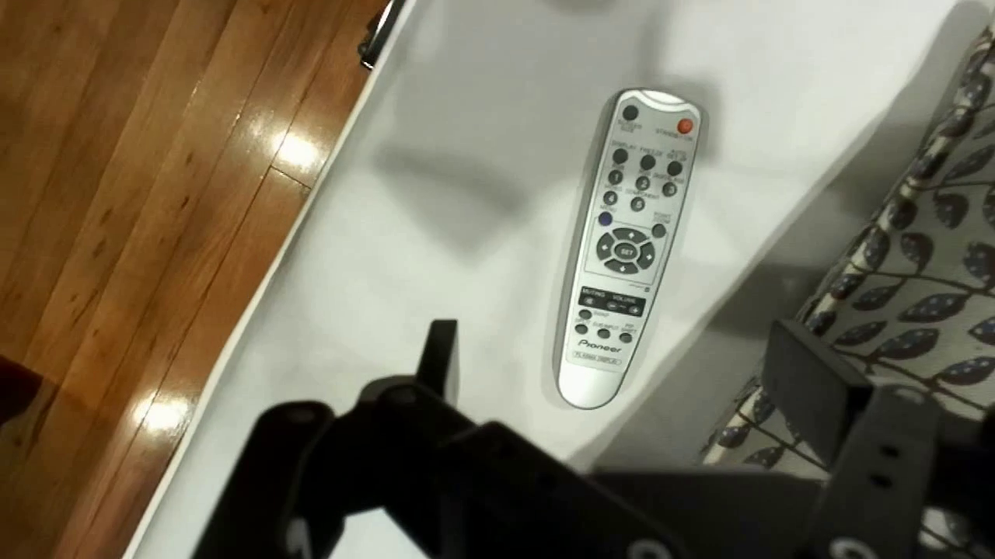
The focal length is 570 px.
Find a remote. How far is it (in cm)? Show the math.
Pixel: (647, 137)
Edge pixels: (582, 407), (658, 90)
Size in the image = sqrt((658 - 582)^2 + (407 - 90)^2) = 326 px
True size: about 17.4 cm
Depth = focal length * true size / size in the image = 570 * 17.4 / 326 = 30.4 cm
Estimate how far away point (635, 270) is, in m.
0.31
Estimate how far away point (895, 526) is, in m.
0.07
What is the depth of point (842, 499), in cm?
7.8
